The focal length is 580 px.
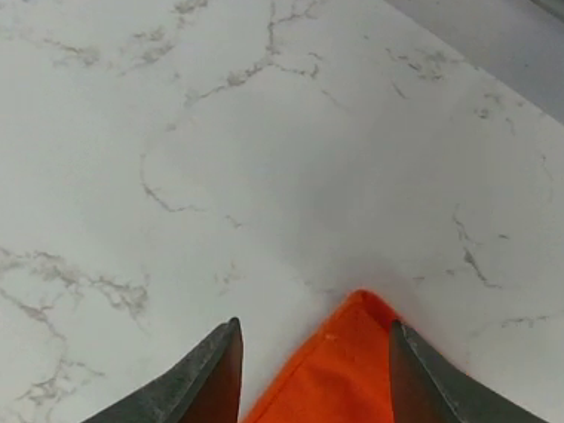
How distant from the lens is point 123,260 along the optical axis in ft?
0.688

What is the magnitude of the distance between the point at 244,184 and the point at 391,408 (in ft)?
0.267

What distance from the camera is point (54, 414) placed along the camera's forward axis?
0.763 feet

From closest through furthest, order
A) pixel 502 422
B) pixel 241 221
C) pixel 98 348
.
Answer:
pixel 502 422 → pixel 241 221 → pixel 98 348

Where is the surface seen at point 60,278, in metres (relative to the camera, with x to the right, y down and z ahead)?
(-0.084, 0.026, 0.224)

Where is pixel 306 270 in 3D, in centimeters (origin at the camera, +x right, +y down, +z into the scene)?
(0.8, 1.8, 17.7)

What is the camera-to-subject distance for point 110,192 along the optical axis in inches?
8.26

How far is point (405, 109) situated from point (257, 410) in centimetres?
10.4

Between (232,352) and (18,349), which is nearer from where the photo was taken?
(232,352)

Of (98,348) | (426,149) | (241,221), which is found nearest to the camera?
(426,149)

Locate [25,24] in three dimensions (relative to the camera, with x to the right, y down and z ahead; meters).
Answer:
(-0.092, -0.067, 0.221)

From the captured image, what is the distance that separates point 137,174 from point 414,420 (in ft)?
0.437

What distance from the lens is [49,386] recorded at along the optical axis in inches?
9.15

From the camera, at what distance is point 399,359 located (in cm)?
12.8

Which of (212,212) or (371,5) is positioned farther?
(212,212)

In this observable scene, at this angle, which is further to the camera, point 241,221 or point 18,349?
point 18,349

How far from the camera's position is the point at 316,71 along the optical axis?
171mm

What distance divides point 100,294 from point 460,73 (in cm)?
14.6

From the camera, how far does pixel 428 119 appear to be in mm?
158

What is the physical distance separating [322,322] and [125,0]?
4.88 inches

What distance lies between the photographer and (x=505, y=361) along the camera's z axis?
15.2 cm

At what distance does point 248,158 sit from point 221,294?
0.150ft

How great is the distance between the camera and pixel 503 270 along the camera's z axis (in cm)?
15.1
